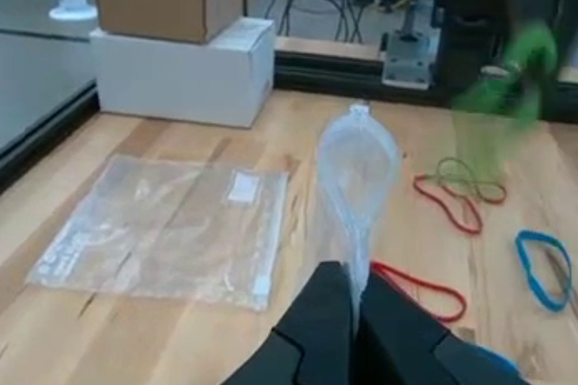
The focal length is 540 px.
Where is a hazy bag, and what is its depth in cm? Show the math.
Pixel: (170, 232)
Edges: (70, 219), (277, 241)
Span in pixels = √((277 − 70)² + (241 − 219)²) = 208 px
Physical span ≈ 15.5 cm
Distance from the camera = focal length × physical span / span in pixels = 540 × 15.5 / 208 = 40.2 cm
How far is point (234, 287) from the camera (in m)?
0.35
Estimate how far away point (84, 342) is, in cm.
30.7
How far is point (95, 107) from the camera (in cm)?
54.5
